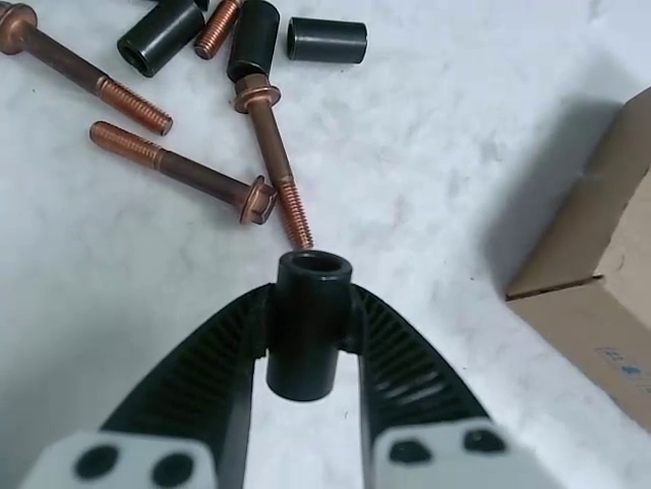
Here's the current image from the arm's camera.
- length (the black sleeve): 0.042 meters
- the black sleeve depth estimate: 0.122 meters
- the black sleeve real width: 0.021 meters
